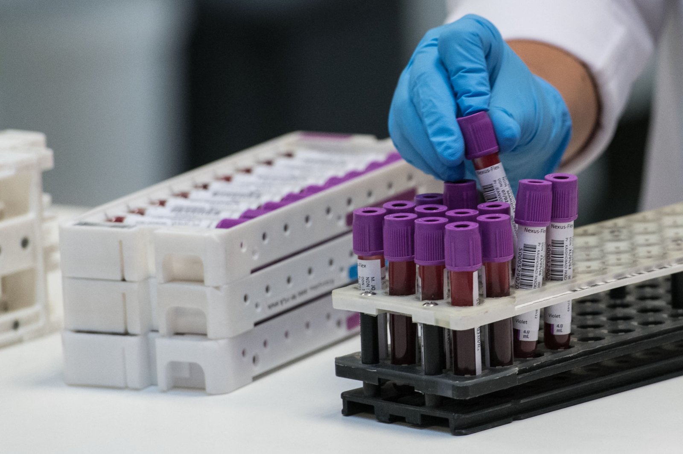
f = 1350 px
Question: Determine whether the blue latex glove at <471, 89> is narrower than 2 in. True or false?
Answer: false

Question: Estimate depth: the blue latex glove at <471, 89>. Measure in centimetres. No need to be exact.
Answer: 65 cm

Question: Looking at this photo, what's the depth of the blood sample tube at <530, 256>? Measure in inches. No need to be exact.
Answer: 24 in

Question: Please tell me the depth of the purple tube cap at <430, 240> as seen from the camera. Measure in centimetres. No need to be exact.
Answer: 59 cm

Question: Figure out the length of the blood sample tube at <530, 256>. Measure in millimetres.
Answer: 81 mm

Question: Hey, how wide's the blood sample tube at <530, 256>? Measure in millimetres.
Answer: 14 mm

